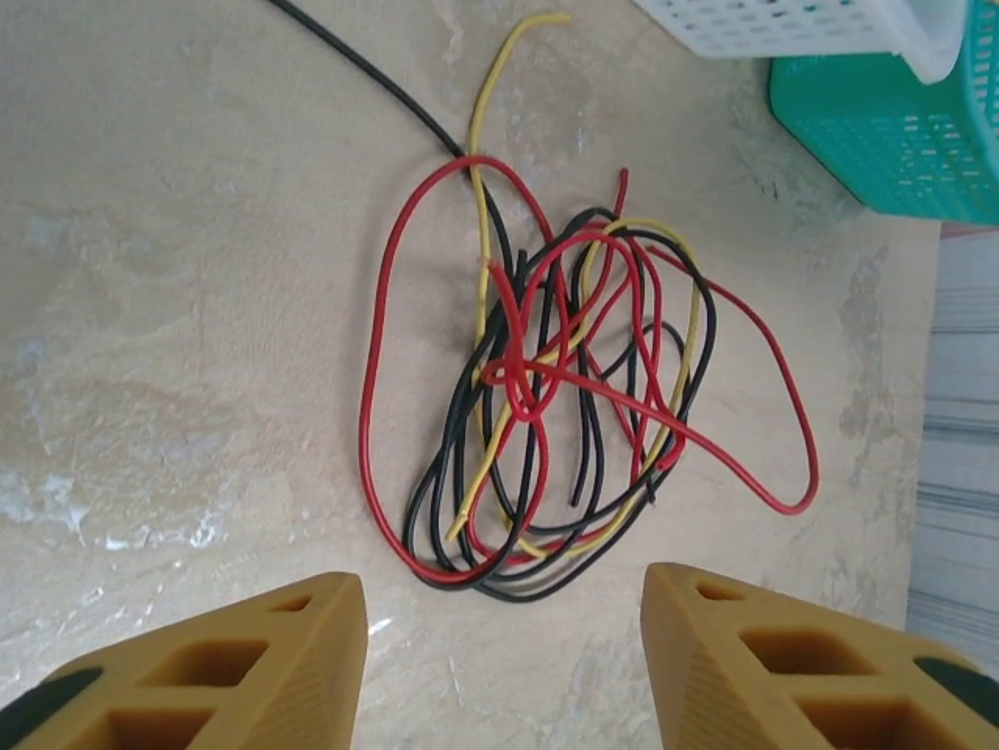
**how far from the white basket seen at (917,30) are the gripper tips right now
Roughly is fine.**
Approximately 25cm

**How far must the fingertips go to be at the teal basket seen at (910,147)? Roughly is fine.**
Approximately 37cm

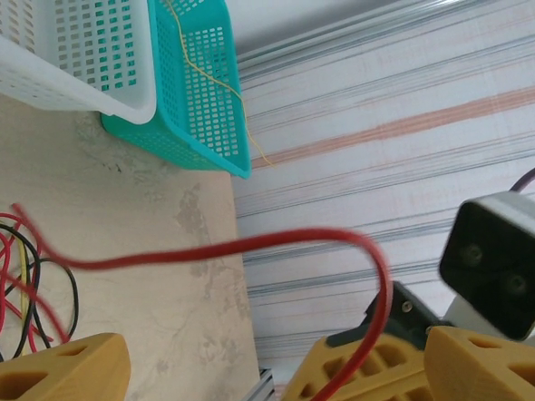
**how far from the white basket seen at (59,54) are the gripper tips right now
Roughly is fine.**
Approximately 39cm

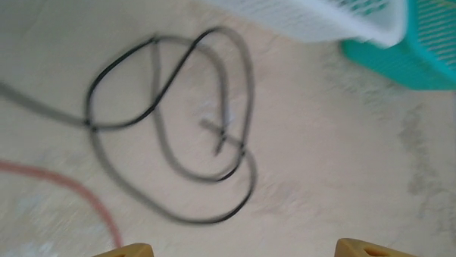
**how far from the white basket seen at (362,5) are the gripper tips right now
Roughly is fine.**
Approximately 32cm

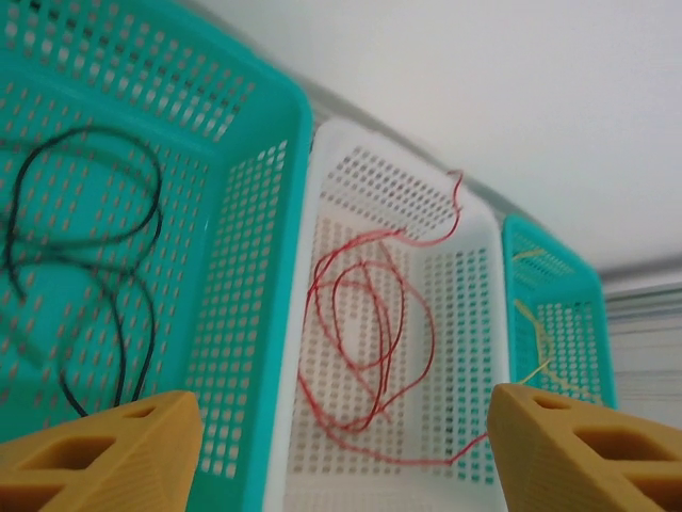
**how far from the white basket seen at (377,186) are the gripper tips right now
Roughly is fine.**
Approximately 37cm

